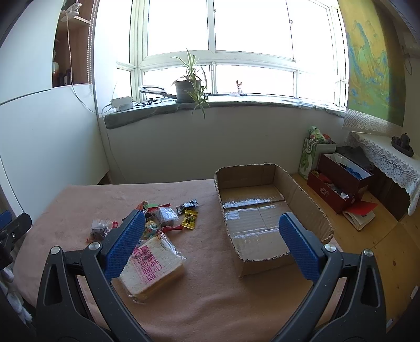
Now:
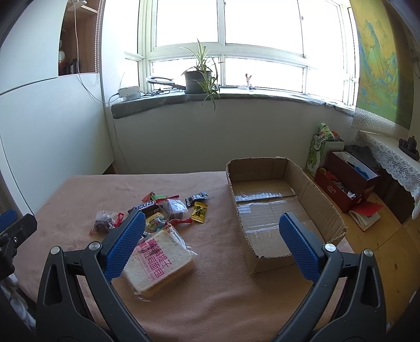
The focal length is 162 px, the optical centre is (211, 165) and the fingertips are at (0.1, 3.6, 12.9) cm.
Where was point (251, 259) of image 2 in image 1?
[238, 263]
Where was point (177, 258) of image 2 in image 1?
[168, 262]
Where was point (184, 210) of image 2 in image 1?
[175, 218]
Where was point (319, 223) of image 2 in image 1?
[308, 226]
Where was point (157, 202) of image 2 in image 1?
[150, 211]
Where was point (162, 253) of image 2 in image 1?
[154, 258]
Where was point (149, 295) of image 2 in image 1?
[143, 297]
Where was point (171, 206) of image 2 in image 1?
[162, 214]
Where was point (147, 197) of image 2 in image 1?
[140, 205]
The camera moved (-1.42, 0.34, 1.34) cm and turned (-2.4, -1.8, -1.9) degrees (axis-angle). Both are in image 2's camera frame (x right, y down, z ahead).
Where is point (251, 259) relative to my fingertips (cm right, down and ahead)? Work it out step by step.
Same point in image 1: (238, 263)
Lens distortion: too large to triangulate
Estimated depth ≈ 18.2 cm
Right of the camera ≈ 5.2 cm
Down from the camera ≈ 12.2 cm
Offset = (right, down, depth) − fingertips = (5.2, 12.2, 18.2) − (0.1, 3.6, 12.9) = (5.1, 8.6, 5.3) cm
Would the fingertips close on that exact spot? no
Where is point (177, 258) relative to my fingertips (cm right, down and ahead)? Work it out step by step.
Same point in image 1: (168, 262)
Lens distortion: too large to triangulate
Estimated depth ≈ 19.0 cm
Right of the camera ≈ -4.5 cm
Down from the camera ≈ 12.5 cm
Offset = (right, down, depth) − fingertips = (-4.5, 12.5, 19.0) − (0.1, 3.6, 12.9) = (-4.6, 8.9, 6.1) cm
Would the fingertips close on that exact spot? no
